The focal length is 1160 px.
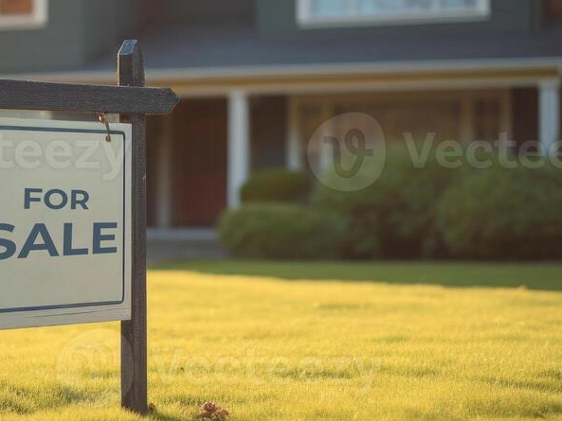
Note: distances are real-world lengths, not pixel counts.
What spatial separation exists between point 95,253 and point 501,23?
1796 cm

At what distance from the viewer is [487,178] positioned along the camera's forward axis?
17943 mm

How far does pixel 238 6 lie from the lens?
83.1ft

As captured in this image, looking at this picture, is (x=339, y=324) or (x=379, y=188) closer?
(x=339, y=324)

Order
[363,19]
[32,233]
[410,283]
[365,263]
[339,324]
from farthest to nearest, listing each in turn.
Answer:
1. [363,19]
2. [365,263]
3. [410,283]
4. [339,324]
5. [32,233]

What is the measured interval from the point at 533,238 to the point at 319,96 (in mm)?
7570

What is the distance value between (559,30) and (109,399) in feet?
60.2

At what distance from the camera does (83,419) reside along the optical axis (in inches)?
222

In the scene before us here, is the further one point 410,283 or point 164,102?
point 410,283

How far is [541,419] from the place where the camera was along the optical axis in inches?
229

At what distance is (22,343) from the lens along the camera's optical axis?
27.1ft

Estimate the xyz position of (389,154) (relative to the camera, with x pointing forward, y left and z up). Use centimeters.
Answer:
(1918, -176, 91)

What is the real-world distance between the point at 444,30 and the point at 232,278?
1029 cm

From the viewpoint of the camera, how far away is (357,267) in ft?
53.4

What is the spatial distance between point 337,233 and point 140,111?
12420 millimetres

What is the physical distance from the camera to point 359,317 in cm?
992

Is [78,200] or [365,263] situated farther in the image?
[365,263]

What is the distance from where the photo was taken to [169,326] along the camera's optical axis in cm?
933

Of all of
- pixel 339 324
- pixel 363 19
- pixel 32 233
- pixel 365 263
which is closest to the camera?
pixel 32 233

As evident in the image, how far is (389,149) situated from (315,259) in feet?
7.85

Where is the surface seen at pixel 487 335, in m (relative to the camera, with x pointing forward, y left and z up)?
(8.70, -1.49, -0.91)

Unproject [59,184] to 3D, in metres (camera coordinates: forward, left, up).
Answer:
(5.75, 1.11, 0.13)

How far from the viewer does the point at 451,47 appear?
873 inches
